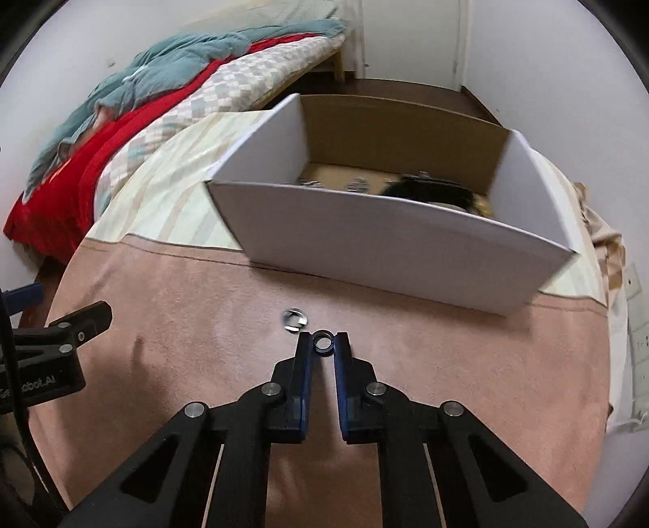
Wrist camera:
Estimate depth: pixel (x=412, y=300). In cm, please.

It's roughly 14.0 centimetres from the lens.

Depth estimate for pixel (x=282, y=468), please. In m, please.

0.097 metres.

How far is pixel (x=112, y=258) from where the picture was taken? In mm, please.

179 millimetres from the camera.

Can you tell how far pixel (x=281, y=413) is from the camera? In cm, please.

6.7 centimetres from the camera.

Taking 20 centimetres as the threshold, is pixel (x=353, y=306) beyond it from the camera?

No.

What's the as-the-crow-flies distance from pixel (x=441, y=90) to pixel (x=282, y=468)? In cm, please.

Straight line: 239.8 centimetres.

